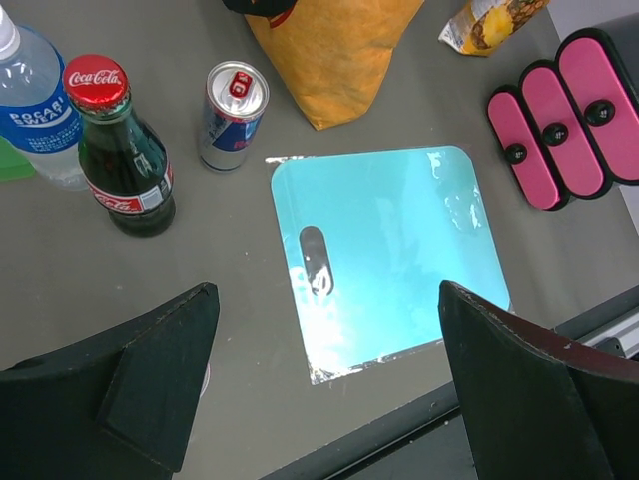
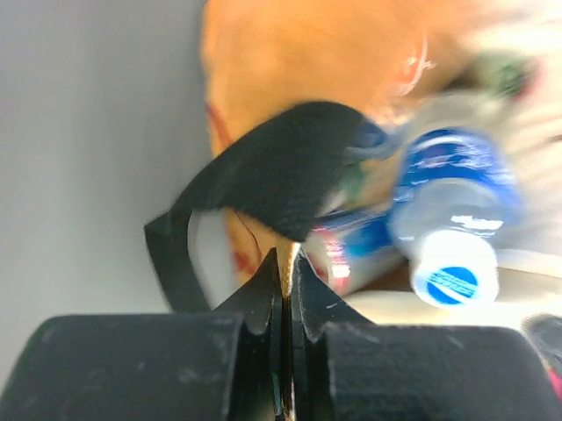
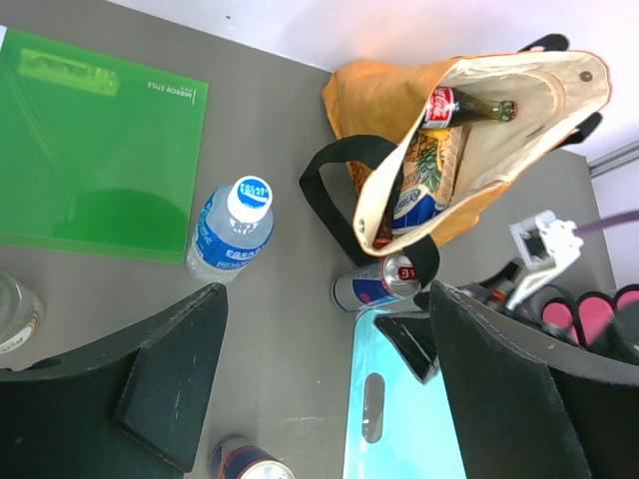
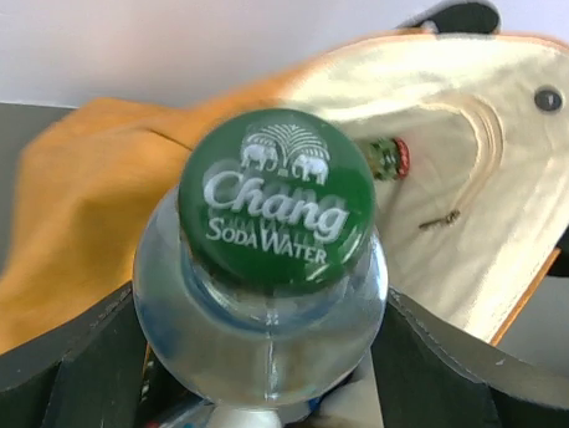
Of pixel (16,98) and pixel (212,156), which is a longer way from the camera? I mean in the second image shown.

pixel (212,156)

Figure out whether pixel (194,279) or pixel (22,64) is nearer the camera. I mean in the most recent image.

pixel (194,279)

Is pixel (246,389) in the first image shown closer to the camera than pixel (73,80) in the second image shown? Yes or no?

no

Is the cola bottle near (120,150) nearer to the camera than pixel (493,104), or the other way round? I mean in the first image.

cola bottle near (120,150)

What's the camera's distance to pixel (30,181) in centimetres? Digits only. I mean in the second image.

25.5

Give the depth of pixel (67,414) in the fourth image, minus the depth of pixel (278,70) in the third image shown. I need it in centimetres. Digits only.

-51.0

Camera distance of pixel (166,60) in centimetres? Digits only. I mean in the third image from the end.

30.3

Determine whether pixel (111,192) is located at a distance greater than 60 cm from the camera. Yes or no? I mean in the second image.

no

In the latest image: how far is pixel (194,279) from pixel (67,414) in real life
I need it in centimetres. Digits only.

3.6

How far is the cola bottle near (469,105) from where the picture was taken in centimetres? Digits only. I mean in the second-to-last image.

53.5

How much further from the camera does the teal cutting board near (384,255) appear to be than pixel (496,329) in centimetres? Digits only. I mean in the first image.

39.5

